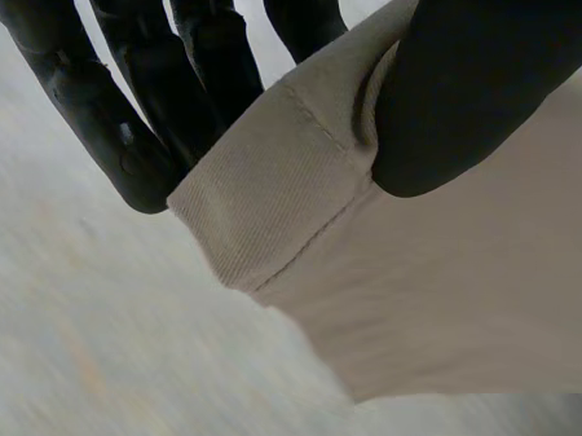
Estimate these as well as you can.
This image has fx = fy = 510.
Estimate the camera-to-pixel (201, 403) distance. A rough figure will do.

54 centimetres

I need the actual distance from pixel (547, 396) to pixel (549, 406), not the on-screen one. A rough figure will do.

1 centimetre

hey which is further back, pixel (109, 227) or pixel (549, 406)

pixel (109, 227)

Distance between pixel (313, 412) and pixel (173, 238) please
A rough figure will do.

25 centimetres

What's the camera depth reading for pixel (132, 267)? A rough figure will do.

59 centimetres

